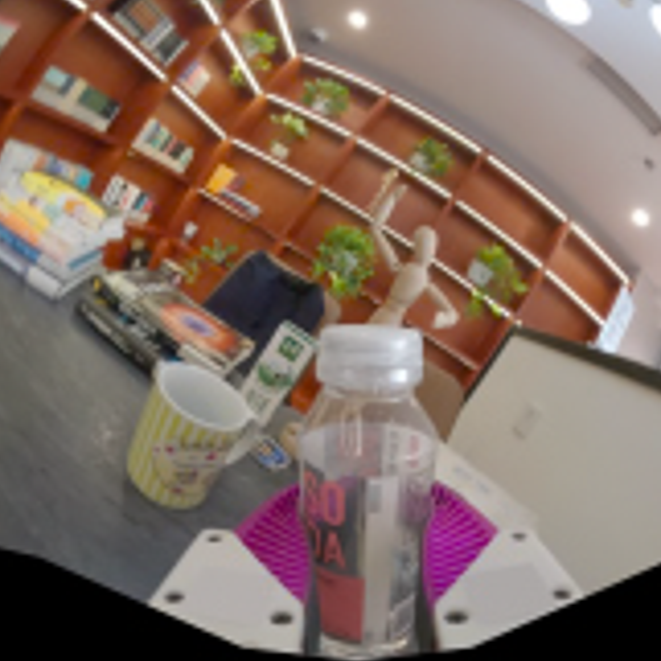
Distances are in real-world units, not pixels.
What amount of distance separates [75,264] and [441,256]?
91.23 inches

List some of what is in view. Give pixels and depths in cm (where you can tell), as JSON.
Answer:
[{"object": "pale yellow cup", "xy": [186, 433], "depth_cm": 22.2}, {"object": "clear plastic bottle", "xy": [371, 494]}, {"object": "dark chair", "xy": [260, 301], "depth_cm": 104.5}]

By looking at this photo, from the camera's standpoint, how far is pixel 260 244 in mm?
2556

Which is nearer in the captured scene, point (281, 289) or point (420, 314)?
point (281, 289)

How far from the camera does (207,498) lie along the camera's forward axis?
0.28 m

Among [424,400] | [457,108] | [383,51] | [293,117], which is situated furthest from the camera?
[293,117]

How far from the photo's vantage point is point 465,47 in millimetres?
1437

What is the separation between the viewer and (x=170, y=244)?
2.51 meters

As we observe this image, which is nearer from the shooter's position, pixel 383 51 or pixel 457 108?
pixel 383 51

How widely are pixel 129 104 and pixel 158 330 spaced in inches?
71.81

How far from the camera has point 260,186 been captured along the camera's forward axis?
2.49 metres

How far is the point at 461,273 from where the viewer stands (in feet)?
7.83

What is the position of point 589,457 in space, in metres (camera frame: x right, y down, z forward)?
(0.524, 0.263, 0.558)

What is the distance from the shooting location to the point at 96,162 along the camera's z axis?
147.0 centimetres

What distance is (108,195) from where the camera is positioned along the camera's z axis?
1694mm

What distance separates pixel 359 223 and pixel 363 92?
107.7cm

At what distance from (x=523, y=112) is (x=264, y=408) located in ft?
7.42

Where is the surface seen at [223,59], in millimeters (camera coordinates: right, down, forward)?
(-781, -1854, 1841)
